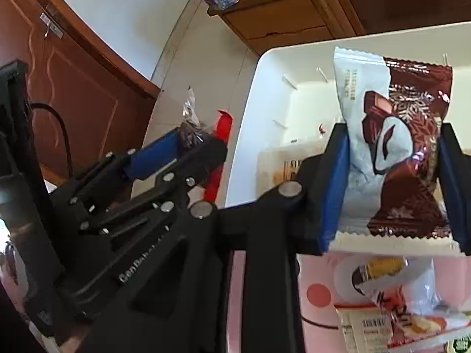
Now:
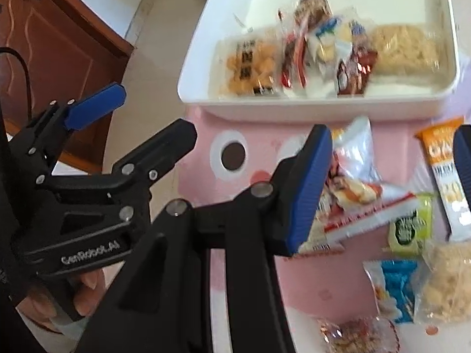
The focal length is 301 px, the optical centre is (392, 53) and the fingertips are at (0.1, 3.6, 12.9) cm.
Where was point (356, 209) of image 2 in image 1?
[419, 335]
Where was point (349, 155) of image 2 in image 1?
[414, 292]
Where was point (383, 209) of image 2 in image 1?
[445, 333]
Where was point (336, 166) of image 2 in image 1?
[403, 306]
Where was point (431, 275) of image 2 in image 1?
out of view
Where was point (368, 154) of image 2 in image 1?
[431, 287]
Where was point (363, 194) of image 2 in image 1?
[429, 328]
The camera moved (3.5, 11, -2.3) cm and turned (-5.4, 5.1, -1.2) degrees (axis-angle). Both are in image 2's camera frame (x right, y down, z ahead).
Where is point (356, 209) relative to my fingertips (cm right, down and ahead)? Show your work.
Match in image 1: (419, 335)
Lens distortion: too large to triangulate
Depth by eye ≈ 23.5 cm
Right of the camera ≈ -3.1 cm
Down from the camera ≈ 13.6 cm
From the fingertips = (right, down, depth) - fingertips = (-3.1, 13.6, 23.5) - (0.1, 3.6, 12.9) = (-3.2, 10.0, 10.6) cm
Between the fingers? no
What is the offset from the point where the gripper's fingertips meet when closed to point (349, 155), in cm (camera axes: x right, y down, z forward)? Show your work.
Match in image 1: (414, 292)
Lens distortion: too large to triangulate
Depth by eye ≈ 25.7 cm
Right of the camera ≈ -3.8 cm
Down from the camera ≈ 9.1 cm
From the fingertips = (right, down, depth) - fingertips = (-3.8, 9.1, 25.7) - (0.1, 3.6, 12.9) = (-3.9, 5.5, 12.8) cm
Between the fingers? no
